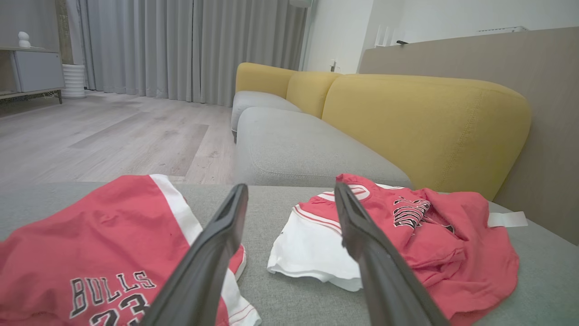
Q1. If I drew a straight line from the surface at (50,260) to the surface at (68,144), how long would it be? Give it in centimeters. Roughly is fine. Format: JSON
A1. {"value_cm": 166}

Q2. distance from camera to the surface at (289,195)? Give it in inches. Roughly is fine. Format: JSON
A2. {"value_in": 16}

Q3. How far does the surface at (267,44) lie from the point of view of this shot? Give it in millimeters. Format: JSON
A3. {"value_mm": 3197}

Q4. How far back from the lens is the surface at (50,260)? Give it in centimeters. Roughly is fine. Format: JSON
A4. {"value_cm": 14}

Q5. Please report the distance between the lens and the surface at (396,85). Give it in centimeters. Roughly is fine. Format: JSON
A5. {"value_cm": 94}

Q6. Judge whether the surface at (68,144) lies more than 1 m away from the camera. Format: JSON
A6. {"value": true}

